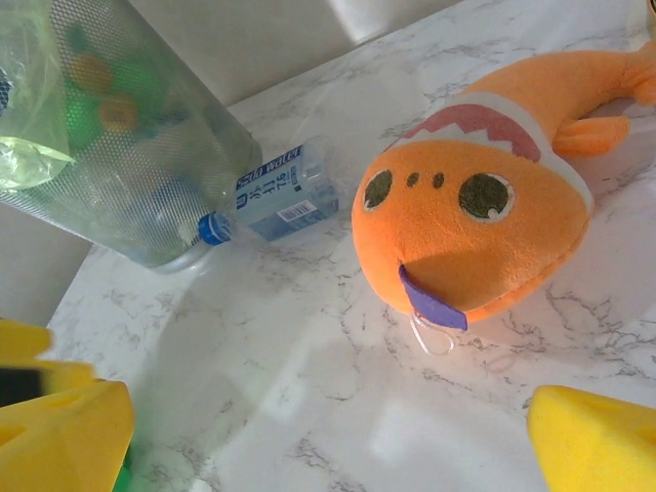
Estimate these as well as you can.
Question: How far does the TCP still need to travel forward to reach the level of the orange plush fish toy @ (473,209)? Round it.
Answer: The orange plush fish toy @ (473,209): 0.10 meters.

Question: Whether the orange plush fish toy @ (473,209) is to the gripper's right.
Answer: yes

